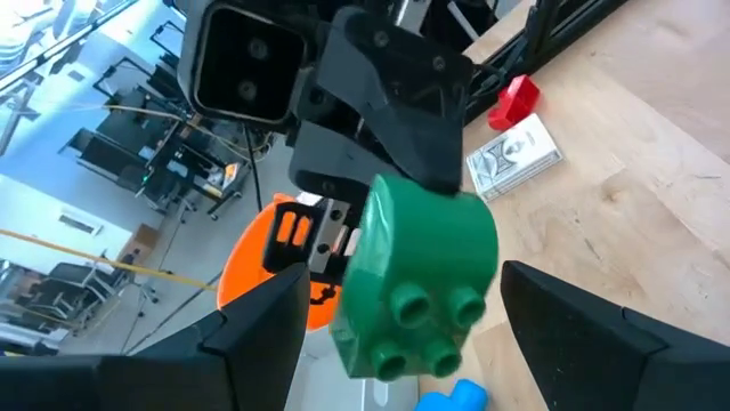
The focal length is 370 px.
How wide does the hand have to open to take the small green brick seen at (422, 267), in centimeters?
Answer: 3.7
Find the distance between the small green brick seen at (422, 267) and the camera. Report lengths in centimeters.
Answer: 8.9
